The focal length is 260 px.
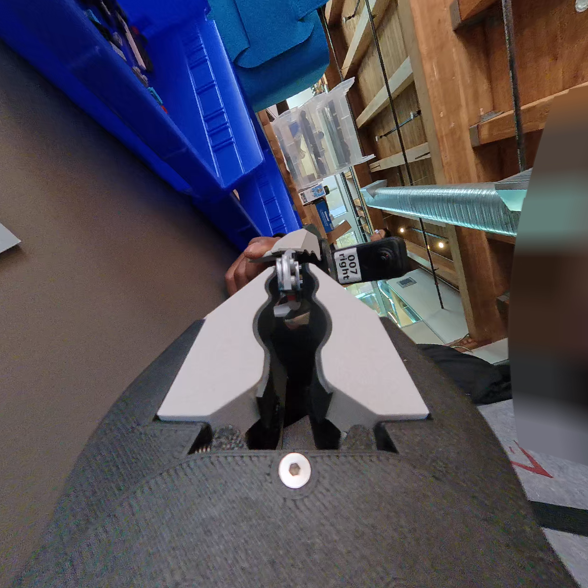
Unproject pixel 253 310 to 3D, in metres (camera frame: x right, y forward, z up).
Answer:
(-0.015, 0.099, -0.006)

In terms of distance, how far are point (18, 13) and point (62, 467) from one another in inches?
8.42

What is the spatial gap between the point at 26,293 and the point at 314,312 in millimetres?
125

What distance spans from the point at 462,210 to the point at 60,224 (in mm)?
3412

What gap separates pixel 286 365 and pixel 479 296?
4.405 metres

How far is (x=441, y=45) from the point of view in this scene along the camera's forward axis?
2955mm

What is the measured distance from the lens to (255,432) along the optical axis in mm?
259

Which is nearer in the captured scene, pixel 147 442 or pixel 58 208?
pixel 147 442

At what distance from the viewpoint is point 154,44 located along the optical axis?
0.355 meters

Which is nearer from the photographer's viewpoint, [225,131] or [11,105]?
[11,105]

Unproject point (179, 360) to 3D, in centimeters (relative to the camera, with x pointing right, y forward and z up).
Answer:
(-3.5, 7.8, -2.0)

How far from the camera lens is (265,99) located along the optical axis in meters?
0.500

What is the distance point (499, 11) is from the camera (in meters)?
2.664

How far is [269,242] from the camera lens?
231 millimetres

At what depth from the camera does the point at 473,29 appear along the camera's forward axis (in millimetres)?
2892

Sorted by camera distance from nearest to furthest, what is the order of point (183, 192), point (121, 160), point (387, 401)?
1. point (387, 401)
2. point (121, 160)
3. point (183, 192)

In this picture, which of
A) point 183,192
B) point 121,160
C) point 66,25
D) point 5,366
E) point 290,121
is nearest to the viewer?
point 5,366

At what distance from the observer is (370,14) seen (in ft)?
12.961

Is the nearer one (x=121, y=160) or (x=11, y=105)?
(x=11, y=105)

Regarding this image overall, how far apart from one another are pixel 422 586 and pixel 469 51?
4.482m

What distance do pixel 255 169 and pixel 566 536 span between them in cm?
40.0

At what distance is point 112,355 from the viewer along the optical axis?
0.462ft

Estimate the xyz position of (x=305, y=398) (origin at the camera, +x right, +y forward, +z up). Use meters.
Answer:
(0.018, 0.394, -0.159)
